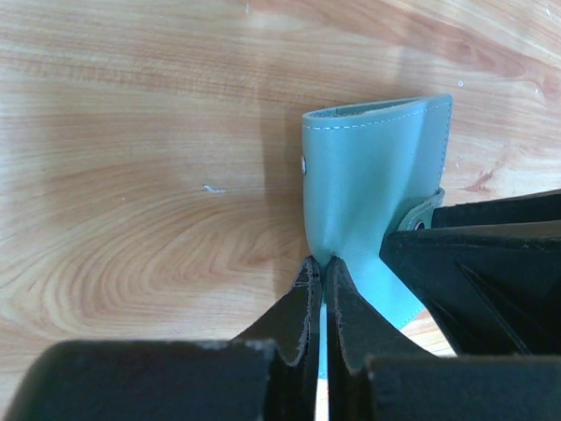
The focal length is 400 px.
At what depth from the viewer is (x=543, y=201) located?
0.430 feet

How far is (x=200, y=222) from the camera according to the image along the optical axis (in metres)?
0.139

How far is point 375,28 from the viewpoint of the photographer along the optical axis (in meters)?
0.151

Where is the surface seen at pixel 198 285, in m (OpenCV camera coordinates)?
(-0.028, 0.026, 0.145)

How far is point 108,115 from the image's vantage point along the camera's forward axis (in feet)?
0.384

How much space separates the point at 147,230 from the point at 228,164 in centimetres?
3.3

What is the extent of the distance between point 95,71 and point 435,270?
12.0cm

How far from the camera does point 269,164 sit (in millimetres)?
145

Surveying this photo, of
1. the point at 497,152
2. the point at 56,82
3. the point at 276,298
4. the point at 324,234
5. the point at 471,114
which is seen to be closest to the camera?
the point at 56,82

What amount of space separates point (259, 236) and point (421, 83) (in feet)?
0.314

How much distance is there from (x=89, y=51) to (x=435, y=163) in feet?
0.411

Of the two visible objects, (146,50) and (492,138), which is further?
(492,138)

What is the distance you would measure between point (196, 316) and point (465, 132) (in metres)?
0.152

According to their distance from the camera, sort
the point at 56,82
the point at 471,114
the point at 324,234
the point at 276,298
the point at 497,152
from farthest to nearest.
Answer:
the point at 497,152 > the point at 471,114 > the point at 276,298 > the point at 324,234 > the point at 56,82

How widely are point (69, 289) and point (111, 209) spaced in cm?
2.7

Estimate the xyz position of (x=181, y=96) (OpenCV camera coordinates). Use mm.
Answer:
(-29, -34, 125)

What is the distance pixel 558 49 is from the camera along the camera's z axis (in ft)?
0.697

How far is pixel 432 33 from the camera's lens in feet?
0.539

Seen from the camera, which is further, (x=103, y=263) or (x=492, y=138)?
(x=492, y=138)

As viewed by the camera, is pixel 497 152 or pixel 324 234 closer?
pixel 324 234

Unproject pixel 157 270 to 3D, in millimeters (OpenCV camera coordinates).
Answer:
(-40, 20, 136)

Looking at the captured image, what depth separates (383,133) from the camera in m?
0.134

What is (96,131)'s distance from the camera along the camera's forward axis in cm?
11.7
